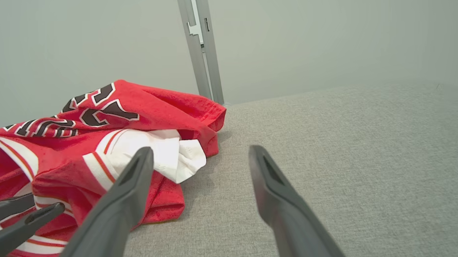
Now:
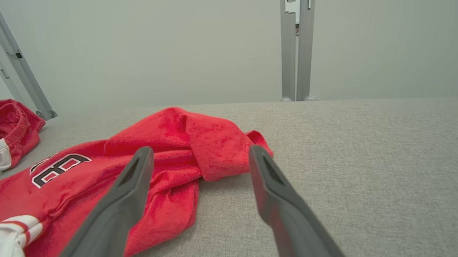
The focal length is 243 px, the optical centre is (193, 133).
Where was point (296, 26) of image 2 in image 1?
[201, 45]
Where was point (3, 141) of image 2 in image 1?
out of view
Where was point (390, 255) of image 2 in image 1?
[244, 212]
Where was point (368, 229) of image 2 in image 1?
[233, 197]
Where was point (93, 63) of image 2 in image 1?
[14, 96]
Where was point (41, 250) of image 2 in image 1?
out of view
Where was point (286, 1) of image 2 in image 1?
[189, 25]
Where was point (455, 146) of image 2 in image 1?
[302, 127]
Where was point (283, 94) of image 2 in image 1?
hidden
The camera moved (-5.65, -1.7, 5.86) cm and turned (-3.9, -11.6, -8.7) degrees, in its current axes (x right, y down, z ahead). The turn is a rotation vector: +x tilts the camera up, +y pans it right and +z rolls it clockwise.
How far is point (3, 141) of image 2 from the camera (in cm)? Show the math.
Same point in image 1: out of view, so can't triangulate
Depth by eye: about 39.1 cm
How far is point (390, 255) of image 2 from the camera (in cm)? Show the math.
Same point in image 1: (244, 212)
Lens distortion: too large to triangulate
Depth by eye: about 17.2 cm
